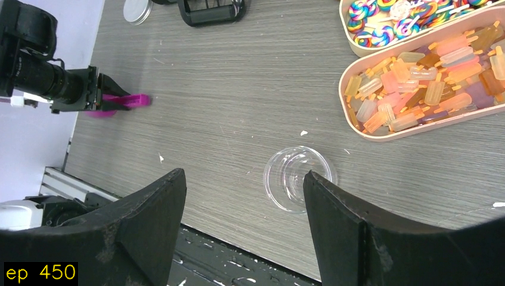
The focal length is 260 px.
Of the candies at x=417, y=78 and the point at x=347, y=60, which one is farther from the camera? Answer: The point at x=347, y=60.
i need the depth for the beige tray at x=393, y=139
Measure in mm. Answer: Approximately 307 millimeters.
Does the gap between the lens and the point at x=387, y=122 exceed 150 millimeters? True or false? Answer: True.
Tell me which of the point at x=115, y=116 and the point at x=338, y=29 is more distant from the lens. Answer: The point at x=115, y=116.
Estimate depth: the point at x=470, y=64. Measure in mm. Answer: Approximately 274 millimeters.
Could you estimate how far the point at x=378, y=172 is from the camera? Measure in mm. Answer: Approximately 323 millimeters.
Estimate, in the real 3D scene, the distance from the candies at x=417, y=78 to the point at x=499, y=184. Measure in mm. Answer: Approximately 140 millimeters.
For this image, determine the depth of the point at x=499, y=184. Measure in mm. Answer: Approximately 269 millimeters.
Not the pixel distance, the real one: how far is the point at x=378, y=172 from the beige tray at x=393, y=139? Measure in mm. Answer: Approximately 45 millimeters.
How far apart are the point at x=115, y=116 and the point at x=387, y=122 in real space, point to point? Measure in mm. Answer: Approximately 540 millimeters.
